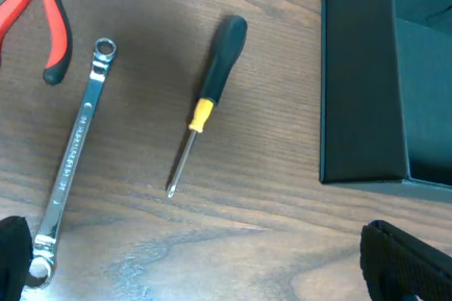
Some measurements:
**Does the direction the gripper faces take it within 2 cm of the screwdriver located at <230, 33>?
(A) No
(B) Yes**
A

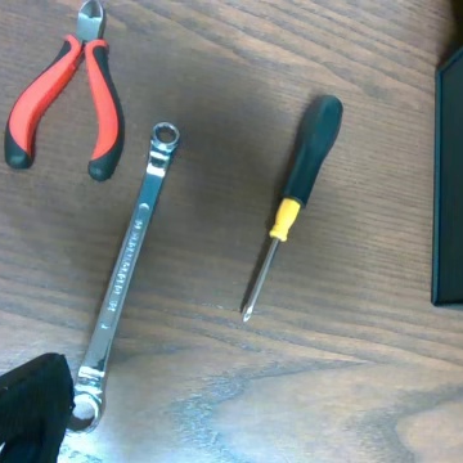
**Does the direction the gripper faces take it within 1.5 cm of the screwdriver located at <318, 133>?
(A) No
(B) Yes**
A

